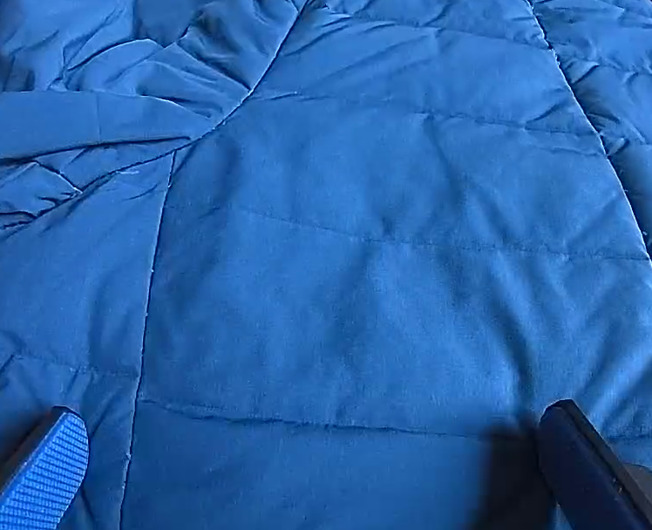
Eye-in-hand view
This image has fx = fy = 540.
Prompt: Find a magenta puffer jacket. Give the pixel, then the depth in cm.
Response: No magenta puffer jacket visible.

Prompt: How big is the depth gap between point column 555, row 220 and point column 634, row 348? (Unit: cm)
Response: 2.4cm.

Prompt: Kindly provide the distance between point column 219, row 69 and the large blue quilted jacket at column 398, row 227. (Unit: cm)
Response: 8.8cm.

